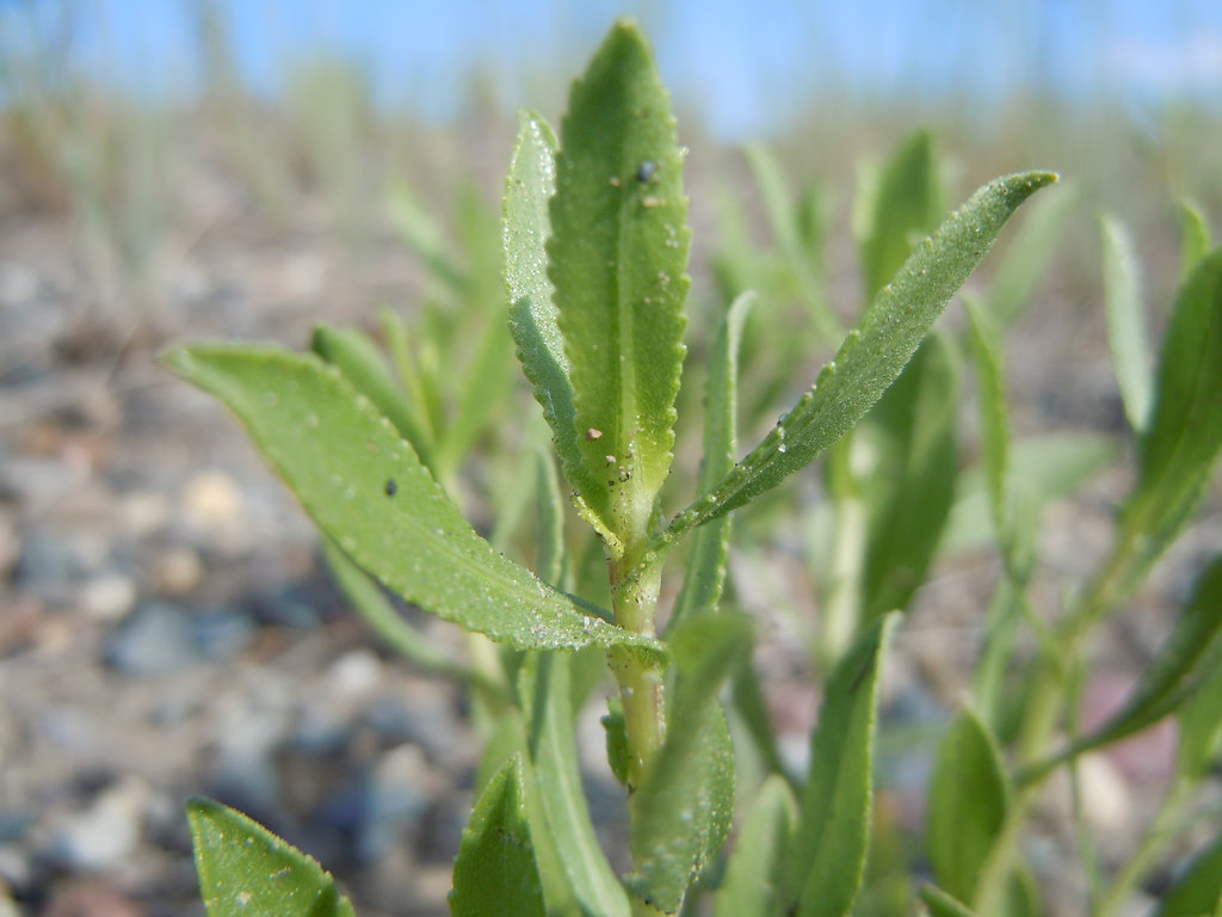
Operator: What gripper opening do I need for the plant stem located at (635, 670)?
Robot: about 0.1 inches
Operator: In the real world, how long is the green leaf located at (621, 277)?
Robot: about 1.1 inches
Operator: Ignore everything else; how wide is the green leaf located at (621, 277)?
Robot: about 0.3 inches
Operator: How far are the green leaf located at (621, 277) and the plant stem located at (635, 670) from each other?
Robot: about 1.0 inches
